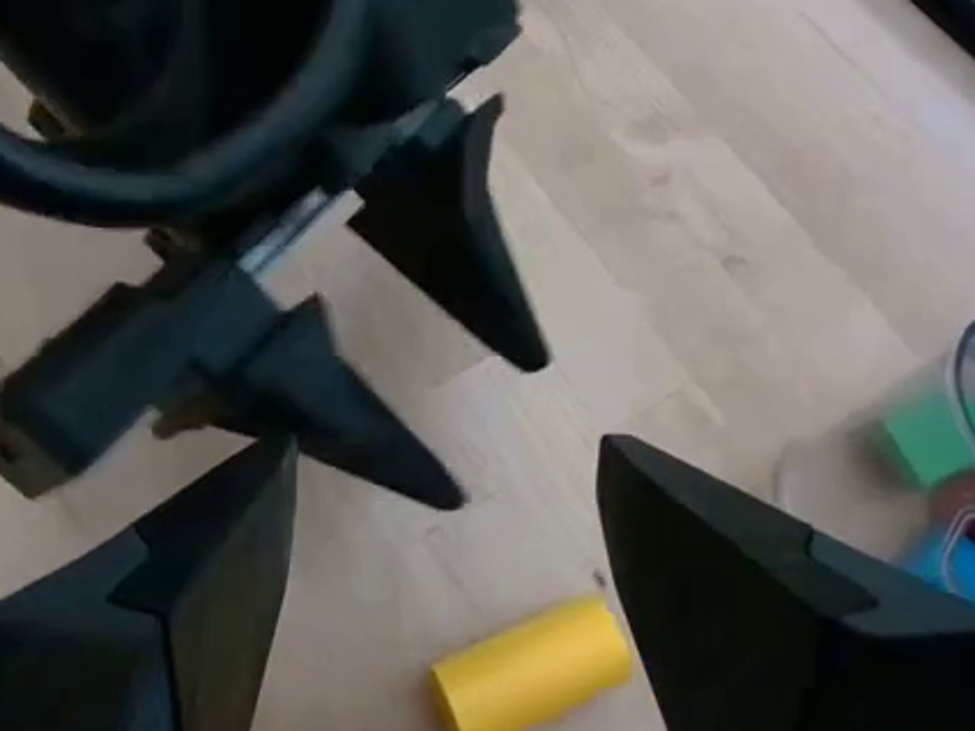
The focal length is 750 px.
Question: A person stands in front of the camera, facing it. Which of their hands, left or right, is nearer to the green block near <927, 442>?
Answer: left

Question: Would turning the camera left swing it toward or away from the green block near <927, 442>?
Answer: away from

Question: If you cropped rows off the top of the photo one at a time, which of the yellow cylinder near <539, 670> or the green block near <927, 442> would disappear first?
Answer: the green block

